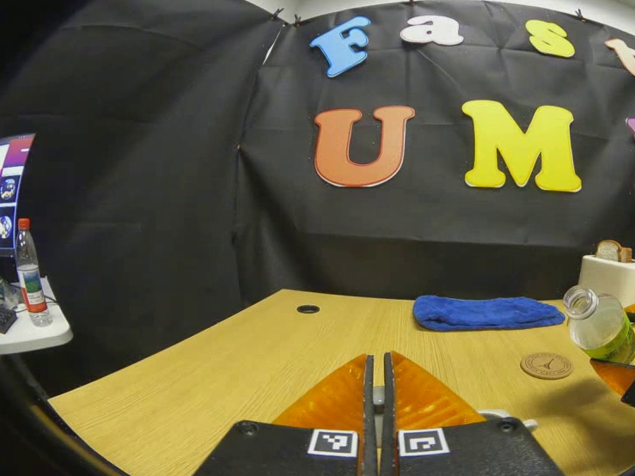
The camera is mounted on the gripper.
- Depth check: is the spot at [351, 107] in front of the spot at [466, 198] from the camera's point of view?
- No.
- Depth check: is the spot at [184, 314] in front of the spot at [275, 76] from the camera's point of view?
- Yes.
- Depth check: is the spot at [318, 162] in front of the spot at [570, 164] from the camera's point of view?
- No.
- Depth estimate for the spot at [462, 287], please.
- Approximately 61.3 cm.
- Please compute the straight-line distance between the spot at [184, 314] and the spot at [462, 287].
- Approximately 80.2 cm.
